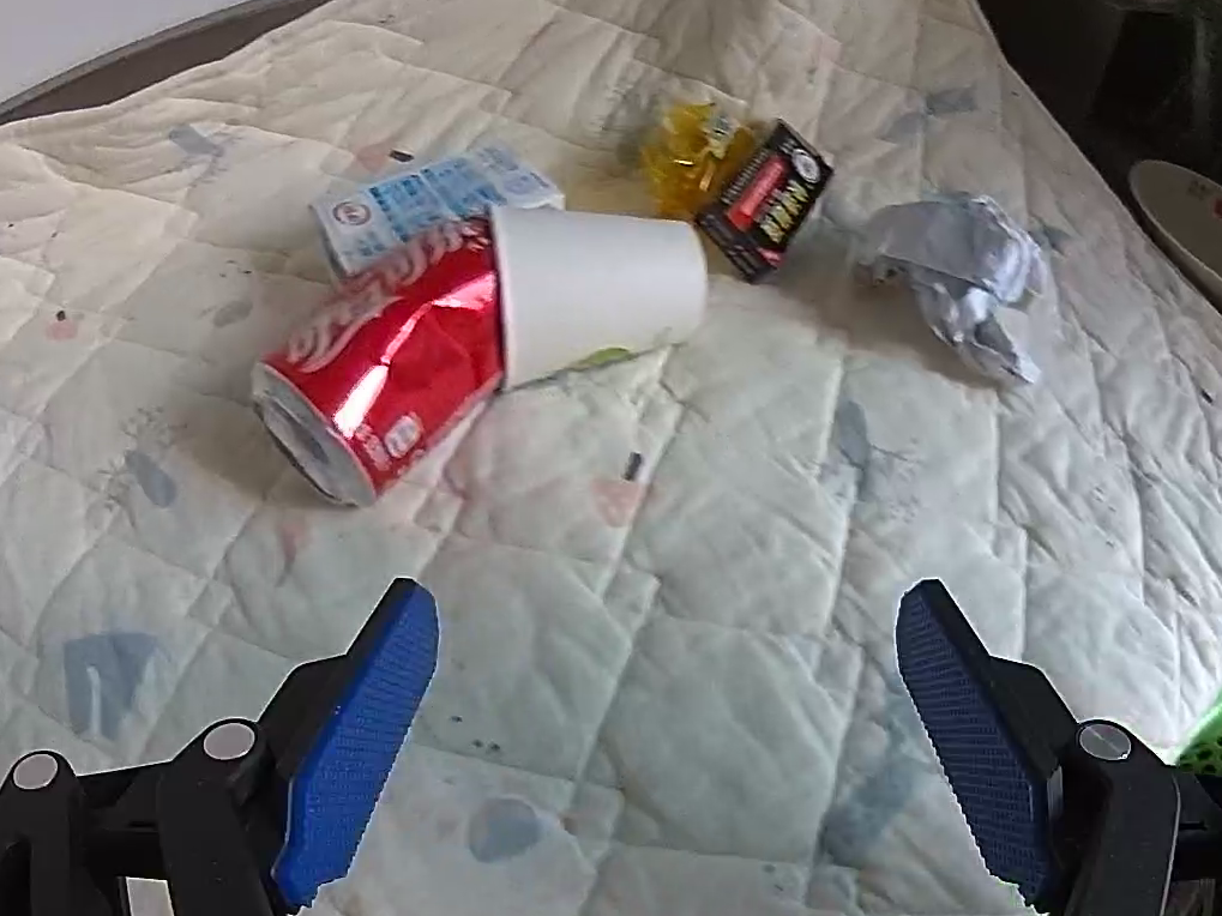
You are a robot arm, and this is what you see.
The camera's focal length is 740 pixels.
When you look at this photo, can you tell me which of the two, the white paper cup seen at x=591, y=284 or the white plate, is positioned farther away from the camera that took it?
The white plate

In the real world, how wide is the white paper cup seen at x=591, y=284? No need to be exact.
6 centimeters

Please give distance of the white paper cup seen at x=591, y=284 from the white plate seen at x=1204, y=226. No need to be exact.
52 centimeters

